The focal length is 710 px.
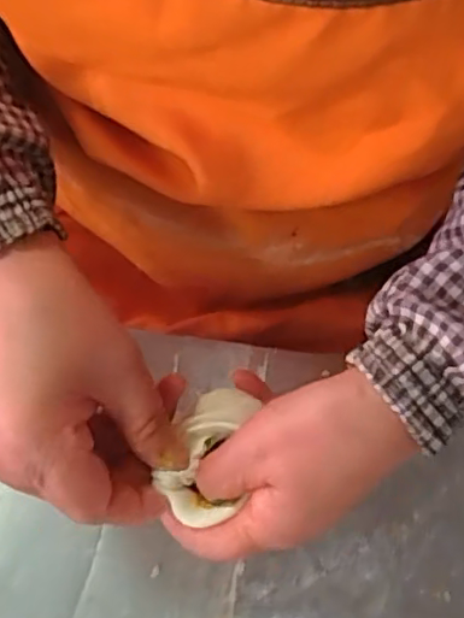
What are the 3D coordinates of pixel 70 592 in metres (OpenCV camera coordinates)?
(-0.082, 0.145, 0.363)

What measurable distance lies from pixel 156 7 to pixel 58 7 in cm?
3.5

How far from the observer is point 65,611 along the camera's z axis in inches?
14.16

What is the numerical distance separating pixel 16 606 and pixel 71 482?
131mm

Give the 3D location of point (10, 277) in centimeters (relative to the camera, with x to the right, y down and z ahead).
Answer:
(-8.6, -1.1, 29.1)

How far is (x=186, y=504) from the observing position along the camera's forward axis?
0.995 feet

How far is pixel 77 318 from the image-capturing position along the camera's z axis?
0.290 metres

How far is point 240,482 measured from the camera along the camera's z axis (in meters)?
0.285

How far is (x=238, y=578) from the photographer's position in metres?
0.358

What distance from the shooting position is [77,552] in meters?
0.369

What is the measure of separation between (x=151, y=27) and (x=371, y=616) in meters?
0.285

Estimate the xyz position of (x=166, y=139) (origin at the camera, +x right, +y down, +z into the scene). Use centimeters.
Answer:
(-2.7, -7.1, 31.2)

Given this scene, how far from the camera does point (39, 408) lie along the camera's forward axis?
10.67 inches

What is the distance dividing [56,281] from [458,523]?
23.3cm

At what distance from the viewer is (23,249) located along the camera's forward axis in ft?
0.971

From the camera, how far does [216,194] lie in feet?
1.063

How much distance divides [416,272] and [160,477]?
5.37 inches
